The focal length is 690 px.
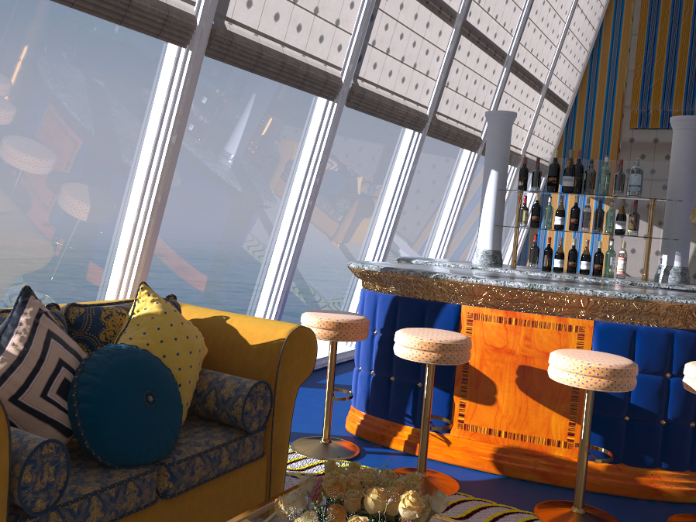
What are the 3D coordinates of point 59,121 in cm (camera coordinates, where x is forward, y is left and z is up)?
(2176, 916, 442)

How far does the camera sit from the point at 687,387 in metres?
3.18

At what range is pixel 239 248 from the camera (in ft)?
83.4

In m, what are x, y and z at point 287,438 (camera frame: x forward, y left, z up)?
(3.01, 0.27, -0.78)

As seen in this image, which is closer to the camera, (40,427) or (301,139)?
(40,427)

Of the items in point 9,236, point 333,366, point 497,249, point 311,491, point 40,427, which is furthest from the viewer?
point 9,236

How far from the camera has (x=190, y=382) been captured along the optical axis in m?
2.75

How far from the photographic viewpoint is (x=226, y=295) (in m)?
25.6

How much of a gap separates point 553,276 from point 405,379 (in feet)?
4.44

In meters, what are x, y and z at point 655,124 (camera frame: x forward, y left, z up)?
(9.37, -4.19, 1.87)

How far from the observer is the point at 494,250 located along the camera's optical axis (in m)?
5.04

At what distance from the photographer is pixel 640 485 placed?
11.7 ft

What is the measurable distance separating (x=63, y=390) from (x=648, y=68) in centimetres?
917

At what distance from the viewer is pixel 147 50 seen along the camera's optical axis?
23475 mm

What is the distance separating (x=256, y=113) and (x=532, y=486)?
23.0 metres

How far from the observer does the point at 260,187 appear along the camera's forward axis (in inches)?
1004

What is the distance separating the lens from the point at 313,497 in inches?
71.0

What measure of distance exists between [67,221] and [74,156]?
210 centimetres

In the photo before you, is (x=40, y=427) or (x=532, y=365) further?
(x=532, y=365)

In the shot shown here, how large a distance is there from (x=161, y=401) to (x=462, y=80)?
198 inches

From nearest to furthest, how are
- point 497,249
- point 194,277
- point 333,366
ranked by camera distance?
point 333,366, point 497,249, point 194,277

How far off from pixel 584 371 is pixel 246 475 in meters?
1.52

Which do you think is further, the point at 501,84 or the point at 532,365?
the point at 501,84
